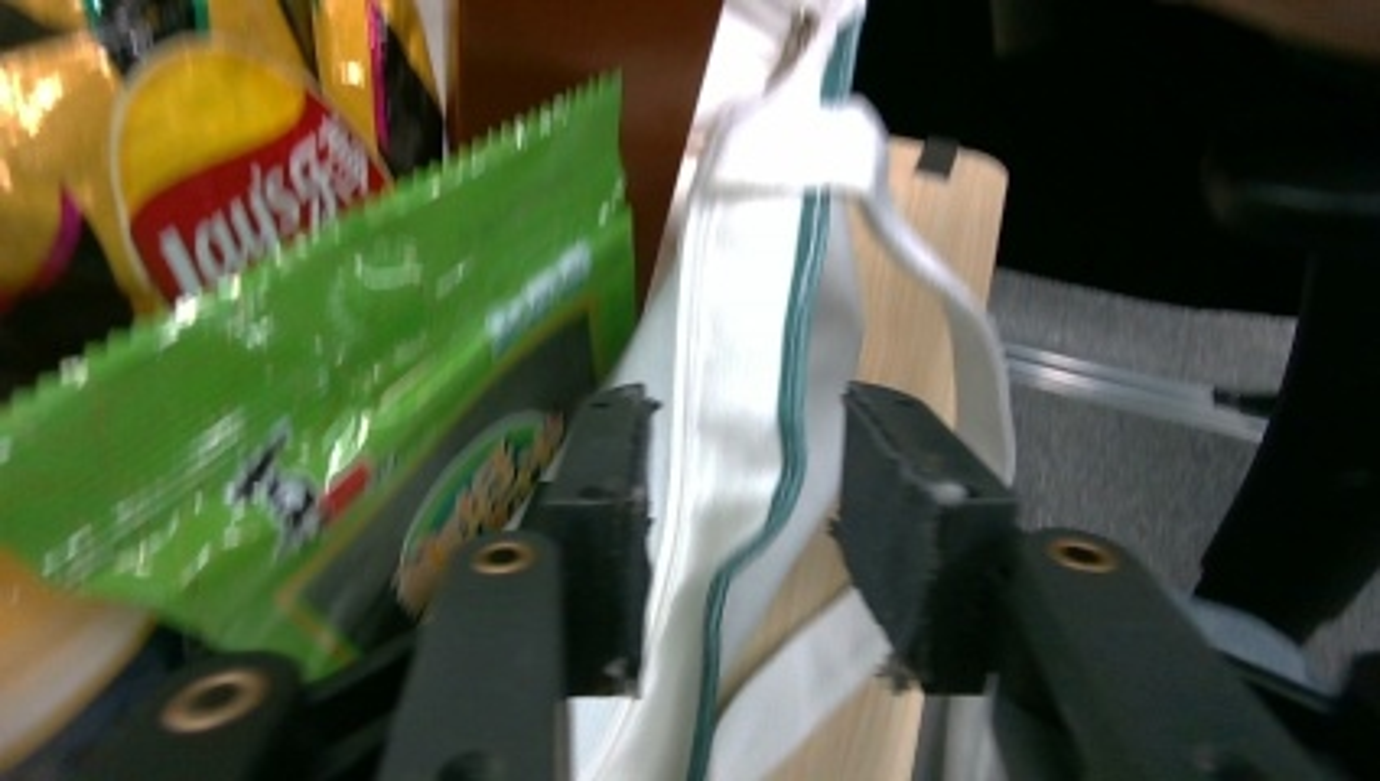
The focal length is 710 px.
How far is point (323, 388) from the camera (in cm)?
11.1
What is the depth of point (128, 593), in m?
0.094
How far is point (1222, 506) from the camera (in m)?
1.000
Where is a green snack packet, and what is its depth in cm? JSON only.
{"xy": [262, 463], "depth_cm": 10.6}
